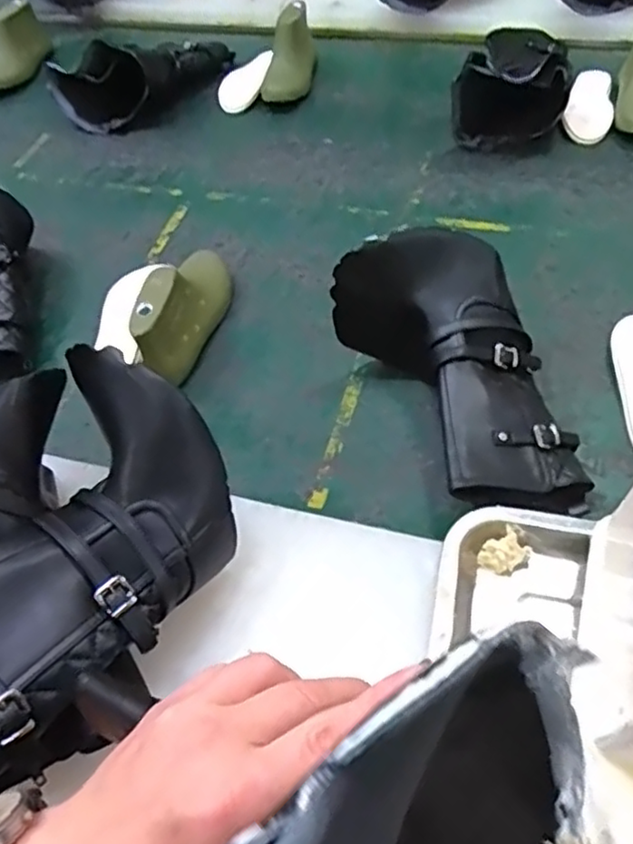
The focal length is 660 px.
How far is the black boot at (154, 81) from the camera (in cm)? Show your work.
Opposite edges: (66, 115), (224, 44)
Physical size: about 25.0 cm
Apparent size = sqrt((224 - 66)^2 + (115 - 44)^2) = 173 px
Depth = focal length * physical size / apparent size = 660 * 25.0 / 173 = 95.4 cm
